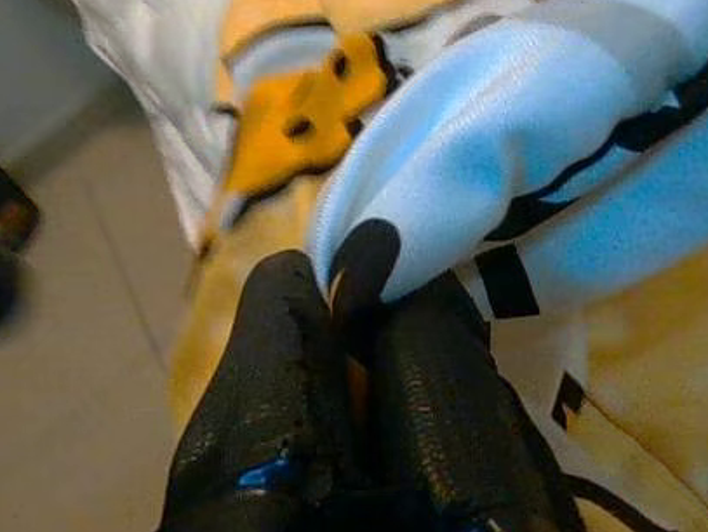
is the camera less than 4 centimeters away from the blanket at (515, 120)
Answer in JSON.
Answer: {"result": false}
How far into the scene is point (635, 381), counting from the camera in cm? Answer in JSON.
Answer: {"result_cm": 15.8}
which one closer to camera, point (310, 39) or point (308, 82)? Answer in JSON.
Answer: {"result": "point (308, 82)"}
Which of these two is further from the camera: point (347, 66), point (547, 259)? Answer in JSON.
Answer: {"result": "point (347, 66)"}
the depth at point (571, 275) in cm? Answer in JSON.
Answer: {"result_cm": 11.7}
Does point (634, 42) fall at a range of less than 7 centimeters from the camera? Answer in JSON.
Answer: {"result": false}
Estimate, in the real 3D scene, the distance from point (547, 259) to the blanket at (515, 120). Report lengths in cm. Answer in JSON.
Answer: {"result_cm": 3.4}
